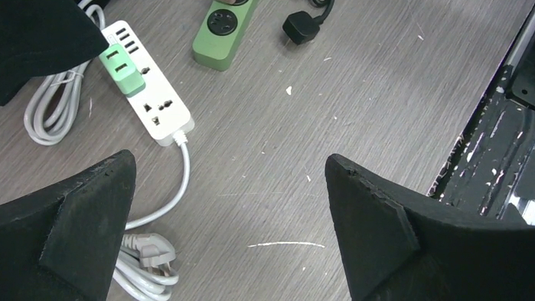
**If the two objects switched spots, which would shift right in the camera's view, the plug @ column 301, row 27 or the white power strip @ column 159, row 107? Answer in JSON.**
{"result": "the white power strip"}

**If the picture loses rows of pixels from its top, does the white power strip outlast the plug? Answer in JSON.**
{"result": "yes"}

**If the plug were removed, would the number of items to the right of the gripper, from the camera's view, go down? Answer in JSON.**
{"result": "yes"}

**If a right-to-left scan line sweeps across the photo, does it pass the gripper before or after the white power strip? Answer in JSON.**
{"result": "before"}

